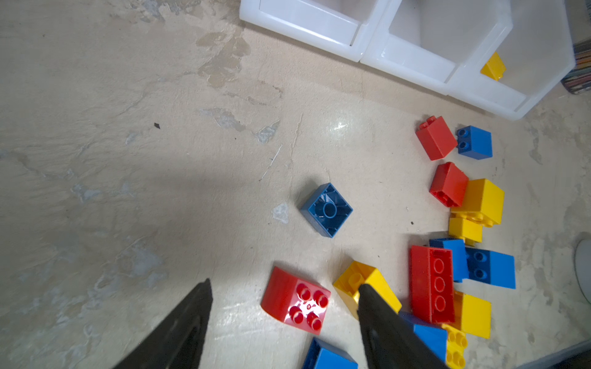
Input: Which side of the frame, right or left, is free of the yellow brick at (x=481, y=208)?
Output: left
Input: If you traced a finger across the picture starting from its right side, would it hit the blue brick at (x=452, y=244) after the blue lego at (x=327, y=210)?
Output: no
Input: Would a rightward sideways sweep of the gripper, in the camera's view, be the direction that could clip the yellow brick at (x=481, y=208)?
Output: yes
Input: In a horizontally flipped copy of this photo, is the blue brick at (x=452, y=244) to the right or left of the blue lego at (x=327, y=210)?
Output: left
